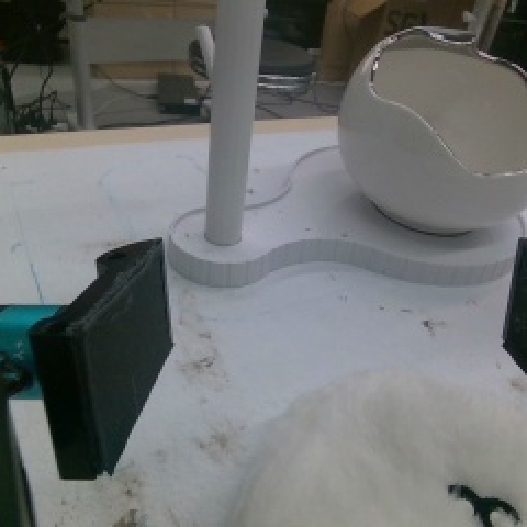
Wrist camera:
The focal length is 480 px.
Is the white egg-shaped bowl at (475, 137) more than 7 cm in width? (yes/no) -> Yes.
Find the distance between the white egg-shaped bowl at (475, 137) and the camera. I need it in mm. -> 334 mm from the camera.
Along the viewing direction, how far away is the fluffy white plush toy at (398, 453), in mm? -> Roughly 183 mm from the viewpoint.
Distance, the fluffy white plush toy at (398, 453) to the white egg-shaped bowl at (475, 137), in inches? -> I get 9.4 in.
